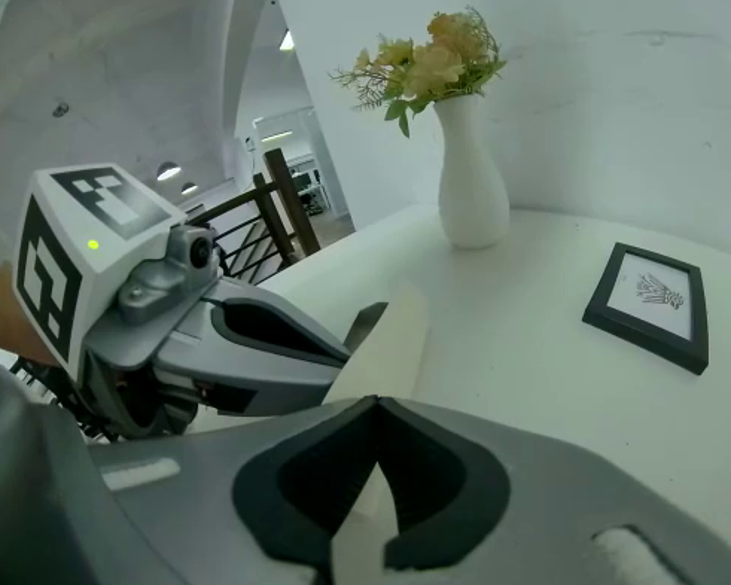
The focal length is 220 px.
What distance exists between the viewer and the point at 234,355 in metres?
0.095

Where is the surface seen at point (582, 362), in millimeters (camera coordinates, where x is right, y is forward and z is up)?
(158, 120, -52)

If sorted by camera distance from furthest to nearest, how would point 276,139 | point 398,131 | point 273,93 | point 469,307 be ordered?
point 276,139 > point 273,93 > point 398,131 > point 469,307

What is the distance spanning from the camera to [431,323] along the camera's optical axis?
8.44 inches

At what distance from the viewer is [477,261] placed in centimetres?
27.4

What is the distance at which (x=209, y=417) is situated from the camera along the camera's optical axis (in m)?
0.197

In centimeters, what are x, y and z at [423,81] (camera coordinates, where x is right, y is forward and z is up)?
(6.1, 18.7, 23.3)

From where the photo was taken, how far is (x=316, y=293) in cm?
34.5

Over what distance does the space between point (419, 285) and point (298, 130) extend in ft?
15.779

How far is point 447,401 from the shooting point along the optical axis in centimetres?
14.5

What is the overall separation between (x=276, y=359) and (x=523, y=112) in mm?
489

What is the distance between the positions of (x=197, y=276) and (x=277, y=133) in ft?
15.831

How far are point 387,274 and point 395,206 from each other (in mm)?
453

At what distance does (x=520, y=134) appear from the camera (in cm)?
29.6

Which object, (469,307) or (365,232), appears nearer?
(469,307)

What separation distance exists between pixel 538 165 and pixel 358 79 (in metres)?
0.328

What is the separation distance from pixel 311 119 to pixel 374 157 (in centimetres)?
428.0

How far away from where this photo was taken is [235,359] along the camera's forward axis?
94 millimetres

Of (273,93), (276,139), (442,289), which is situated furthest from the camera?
(276,139)

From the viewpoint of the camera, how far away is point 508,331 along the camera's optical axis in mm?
172

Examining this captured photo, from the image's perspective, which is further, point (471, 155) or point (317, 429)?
point (471, 155)

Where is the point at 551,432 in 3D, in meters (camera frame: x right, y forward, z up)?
(0.111, 0.099, -0.086)

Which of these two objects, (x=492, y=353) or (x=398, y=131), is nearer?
(x=492, y=353)
